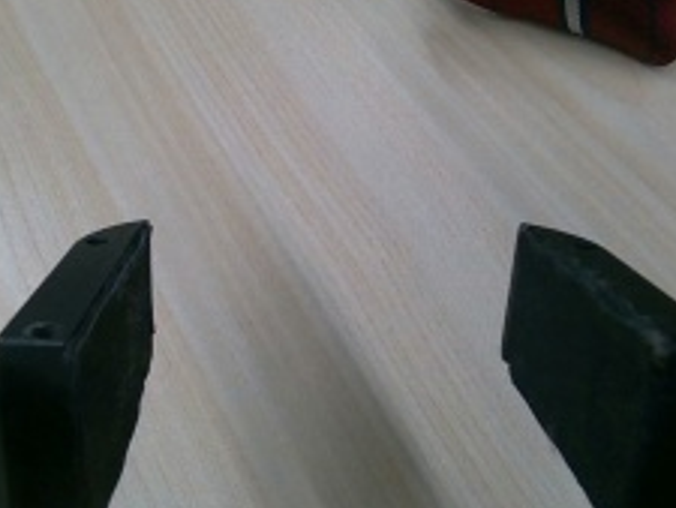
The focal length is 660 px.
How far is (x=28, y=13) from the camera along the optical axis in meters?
0.184

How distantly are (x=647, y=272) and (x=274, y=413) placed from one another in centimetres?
9.4

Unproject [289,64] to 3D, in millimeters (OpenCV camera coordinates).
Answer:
(-14, -53, 180)

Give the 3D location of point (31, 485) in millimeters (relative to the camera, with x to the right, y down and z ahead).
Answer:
(-34, 25, 69)

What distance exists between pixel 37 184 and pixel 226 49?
6.5 cm

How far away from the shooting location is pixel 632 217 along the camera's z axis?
16.8 centimetres

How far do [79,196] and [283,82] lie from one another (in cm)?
6.4

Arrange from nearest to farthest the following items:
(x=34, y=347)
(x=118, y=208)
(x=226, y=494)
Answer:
(x=34, y=347), (x=226, y=494), (x=118, y=208)

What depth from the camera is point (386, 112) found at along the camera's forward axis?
0.176 metres

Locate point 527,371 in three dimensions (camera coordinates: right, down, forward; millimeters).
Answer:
(27, 17, 101)

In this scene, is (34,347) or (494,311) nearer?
(34,347)

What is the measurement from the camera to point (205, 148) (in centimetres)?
17.1

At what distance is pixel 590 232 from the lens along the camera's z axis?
0.167 meters

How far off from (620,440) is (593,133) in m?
0.114

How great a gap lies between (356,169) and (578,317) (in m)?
0.092

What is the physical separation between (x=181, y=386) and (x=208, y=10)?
0.108 meters

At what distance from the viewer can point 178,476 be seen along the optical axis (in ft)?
0.478

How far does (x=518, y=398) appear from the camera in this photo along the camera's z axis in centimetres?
15.3

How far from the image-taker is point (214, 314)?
15.8cm

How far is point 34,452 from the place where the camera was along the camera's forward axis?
68mm

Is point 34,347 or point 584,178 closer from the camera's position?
point 34,347

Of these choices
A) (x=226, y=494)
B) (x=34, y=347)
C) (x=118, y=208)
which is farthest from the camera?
(x=118, y=208)

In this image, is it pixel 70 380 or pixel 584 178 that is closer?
pixel 70 380
